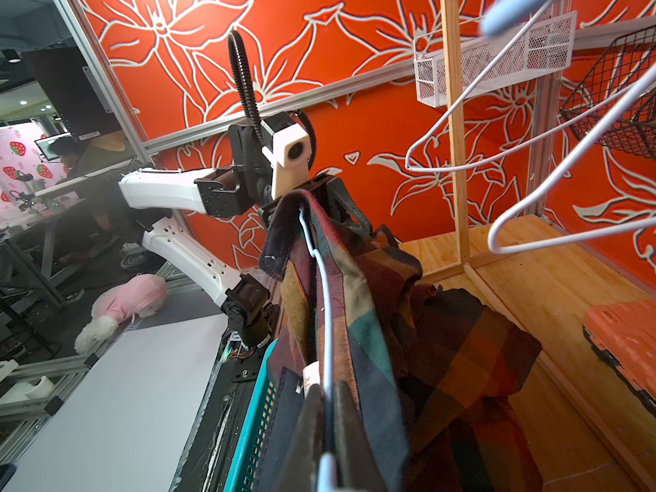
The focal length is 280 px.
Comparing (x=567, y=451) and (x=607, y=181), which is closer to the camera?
(x=567, y=451)

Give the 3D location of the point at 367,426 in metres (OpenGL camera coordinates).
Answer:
(0.018, -0.075, -0.124)

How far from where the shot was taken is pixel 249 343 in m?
0.599

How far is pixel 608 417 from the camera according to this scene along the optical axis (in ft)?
1.196

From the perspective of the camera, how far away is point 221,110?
705 millimetres

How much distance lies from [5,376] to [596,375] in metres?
1.332

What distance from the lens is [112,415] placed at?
57.4 centimetres

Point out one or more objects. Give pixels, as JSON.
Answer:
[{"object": "white hanger", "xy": [327, 323]}]

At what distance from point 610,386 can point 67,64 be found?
1292 mm

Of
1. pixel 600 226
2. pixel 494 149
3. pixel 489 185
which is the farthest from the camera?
pixel 489 185

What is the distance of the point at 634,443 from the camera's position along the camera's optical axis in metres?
0.338

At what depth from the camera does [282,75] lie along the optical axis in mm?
663

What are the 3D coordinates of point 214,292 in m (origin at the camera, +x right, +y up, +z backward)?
(-0.227, -0.086, -0.553)

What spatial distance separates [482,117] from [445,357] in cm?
63.5

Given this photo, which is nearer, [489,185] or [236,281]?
[236,281]

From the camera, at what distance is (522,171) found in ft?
2.494

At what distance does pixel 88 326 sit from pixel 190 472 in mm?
613

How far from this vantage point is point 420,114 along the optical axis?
2.281 feet
